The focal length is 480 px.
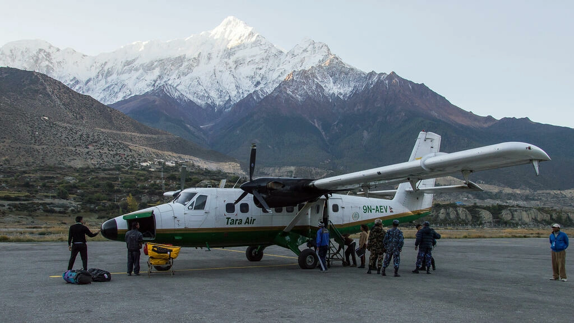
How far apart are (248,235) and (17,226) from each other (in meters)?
41.1

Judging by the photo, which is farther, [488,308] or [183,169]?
[183,169]

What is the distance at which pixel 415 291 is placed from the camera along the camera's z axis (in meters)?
12.3

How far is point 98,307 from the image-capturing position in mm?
9547

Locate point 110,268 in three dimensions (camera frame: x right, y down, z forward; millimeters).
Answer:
(-5916, 3602, 16234)

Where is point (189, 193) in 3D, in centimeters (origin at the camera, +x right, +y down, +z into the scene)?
(-347, 115, 1728)

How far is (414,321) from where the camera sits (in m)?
8.87

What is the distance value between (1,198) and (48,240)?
38274mm

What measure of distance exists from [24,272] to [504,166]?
14.6 metres

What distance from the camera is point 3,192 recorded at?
67.2 meters

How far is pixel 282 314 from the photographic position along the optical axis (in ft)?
30.5

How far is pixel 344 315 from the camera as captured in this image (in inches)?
364

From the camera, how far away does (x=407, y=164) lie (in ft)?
48.4

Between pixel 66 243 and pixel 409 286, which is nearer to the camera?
pixel 409 286

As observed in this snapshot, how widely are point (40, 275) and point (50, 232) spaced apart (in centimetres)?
2765

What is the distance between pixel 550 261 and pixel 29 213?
56281mm

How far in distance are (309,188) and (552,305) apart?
29.0 ft

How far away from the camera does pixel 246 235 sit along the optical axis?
1797cm

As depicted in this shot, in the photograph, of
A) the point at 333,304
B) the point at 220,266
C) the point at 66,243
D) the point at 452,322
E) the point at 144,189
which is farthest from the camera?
the point at 144,189

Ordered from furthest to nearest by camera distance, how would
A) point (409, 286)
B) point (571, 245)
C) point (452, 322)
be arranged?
point (571, 245) > point (409, 286) > point (452, 322)

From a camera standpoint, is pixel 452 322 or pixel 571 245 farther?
pixel 571 245

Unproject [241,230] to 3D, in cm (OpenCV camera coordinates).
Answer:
(-166, 255, 1783)

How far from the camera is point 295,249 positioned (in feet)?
60.4
